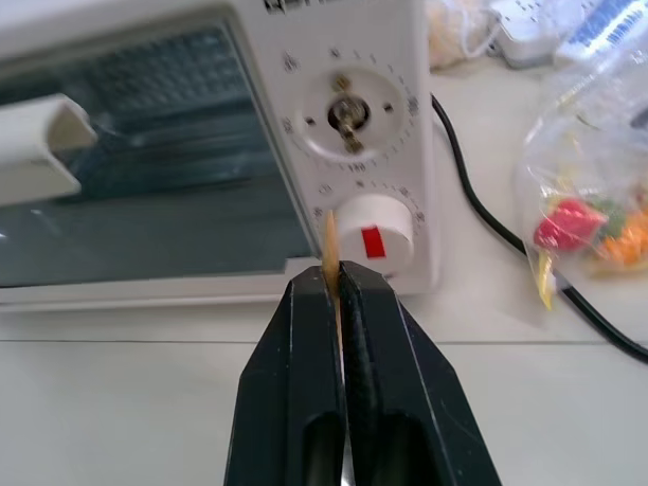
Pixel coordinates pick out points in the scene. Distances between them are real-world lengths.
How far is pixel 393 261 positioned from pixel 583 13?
324 mm

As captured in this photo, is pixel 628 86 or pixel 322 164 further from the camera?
pixel 628 86

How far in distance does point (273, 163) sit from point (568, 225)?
0.569 feet

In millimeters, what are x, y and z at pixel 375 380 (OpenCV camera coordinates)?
(8, 20, 62)

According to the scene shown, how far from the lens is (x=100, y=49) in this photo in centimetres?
15.5

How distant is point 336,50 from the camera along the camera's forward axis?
142mm

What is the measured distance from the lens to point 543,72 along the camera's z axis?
1.272 ft

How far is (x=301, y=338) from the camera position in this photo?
68mm

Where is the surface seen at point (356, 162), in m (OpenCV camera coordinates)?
(0.014, -0.034, 0.180)

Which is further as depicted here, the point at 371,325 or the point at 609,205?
the point at 609,205

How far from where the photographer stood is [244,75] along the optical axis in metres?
0.16

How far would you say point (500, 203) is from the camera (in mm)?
307

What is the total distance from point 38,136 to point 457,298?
0.778ft

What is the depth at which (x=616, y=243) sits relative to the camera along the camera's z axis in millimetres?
239

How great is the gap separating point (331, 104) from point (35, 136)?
112 millimetres

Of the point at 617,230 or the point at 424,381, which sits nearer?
the point at 424,381

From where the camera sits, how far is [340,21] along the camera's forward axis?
0.14m
